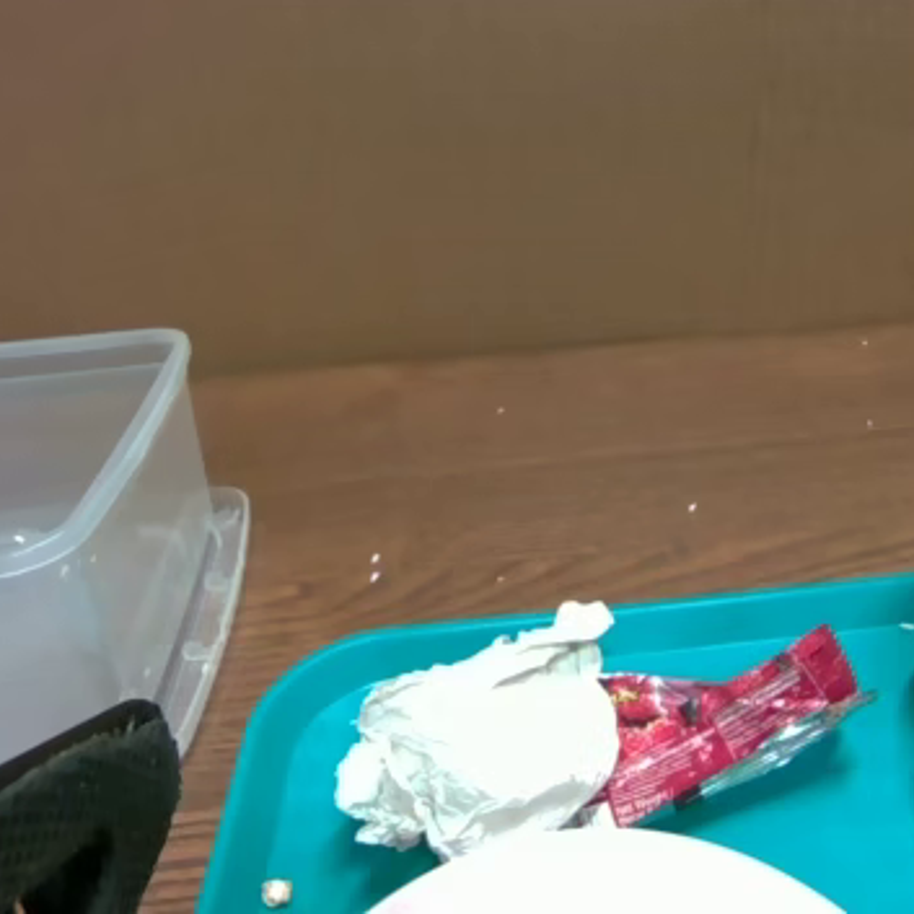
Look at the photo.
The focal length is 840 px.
- Suppose the red wrapper is rotated so it points at the white tissue. Does it then point right or left in the camera's view?
Options: right | left
- left
- After turning the image 90 degrees counterclockwise, is the red wrapper above or below the white tissue?
Options: above | below
- above
